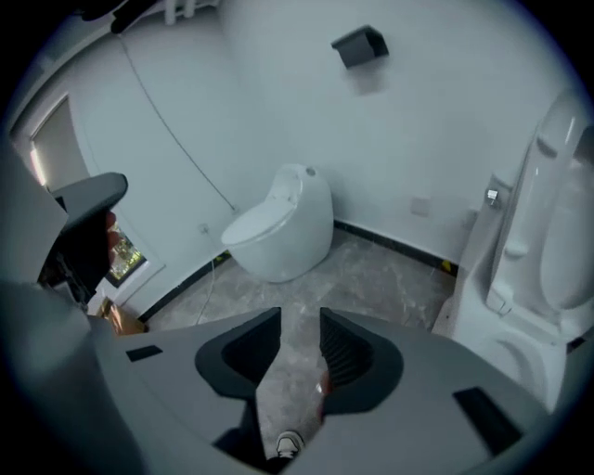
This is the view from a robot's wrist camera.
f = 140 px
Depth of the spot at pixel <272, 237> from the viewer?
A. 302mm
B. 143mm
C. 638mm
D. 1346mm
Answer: C
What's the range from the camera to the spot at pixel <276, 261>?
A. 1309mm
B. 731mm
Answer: B
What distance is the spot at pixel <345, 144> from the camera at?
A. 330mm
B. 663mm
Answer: B
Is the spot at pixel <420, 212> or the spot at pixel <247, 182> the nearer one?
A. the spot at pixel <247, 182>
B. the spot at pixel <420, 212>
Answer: B
